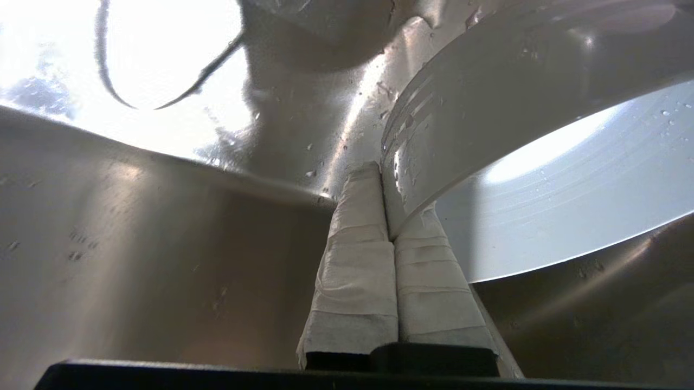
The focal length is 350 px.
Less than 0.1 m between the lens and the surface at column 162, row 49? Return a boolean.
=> False
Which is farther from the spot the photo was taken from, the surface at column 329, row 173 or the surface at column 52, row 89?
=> The surface at column 329, row 173.
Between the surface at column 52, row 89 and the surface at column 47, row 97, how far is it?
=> Approximately 0.009 m.
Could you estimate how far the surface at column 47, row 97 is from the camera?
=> Approximately 0.204 m.
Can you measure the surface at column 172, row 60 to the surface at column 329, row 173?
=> Approximately 0.135 m.
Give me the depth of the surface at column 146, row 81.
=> Approximately 0.212 m.
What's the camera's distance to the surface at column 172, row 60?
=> Approximately 0.205 m.
